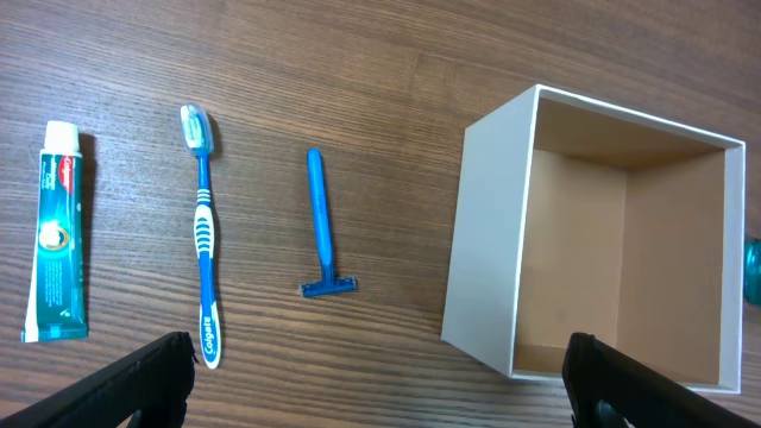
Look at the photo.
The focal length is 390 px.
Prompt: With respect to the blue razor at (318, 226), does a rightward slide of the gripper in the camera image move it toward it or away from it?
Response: away from it

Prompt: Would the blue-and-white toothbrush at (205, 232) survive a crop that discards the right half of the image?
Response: yes

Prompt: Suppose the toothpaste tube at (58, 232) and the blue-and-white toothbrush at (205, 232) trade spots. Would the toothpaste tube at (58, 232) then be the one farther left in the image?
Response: no

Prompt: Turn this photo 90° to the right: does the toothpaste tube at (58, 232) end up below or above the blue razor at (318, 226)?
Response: above

